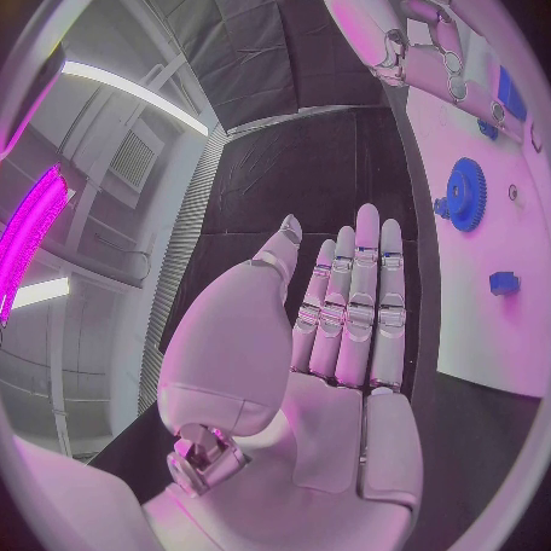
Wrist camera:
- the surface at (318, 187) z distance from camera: 76.0 cm
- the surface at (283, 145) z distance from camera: 94.3 cm
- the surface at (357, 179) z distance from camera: 67.3 cm
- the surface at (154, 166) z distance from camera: 159.6 cm
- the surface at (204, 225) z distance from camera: 110.1 cm
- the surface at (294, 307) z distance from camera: 66.5 cm
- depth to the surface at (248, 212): 93.1 cm
